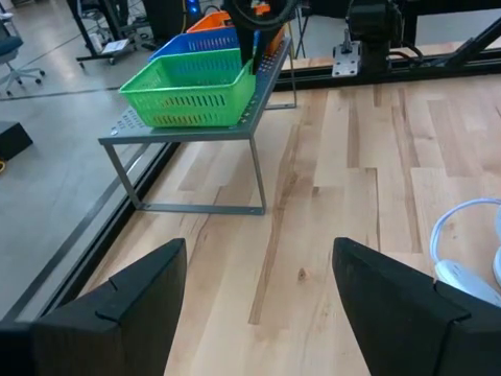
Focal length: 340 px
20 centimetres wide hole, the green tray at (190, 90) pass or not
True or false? true
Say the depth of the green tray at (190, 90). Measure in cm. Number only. 36.7
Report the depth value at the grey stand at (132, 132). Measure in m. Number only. 0.446
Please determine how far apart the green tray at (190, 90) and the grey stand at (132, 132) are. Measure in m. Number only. 0.122
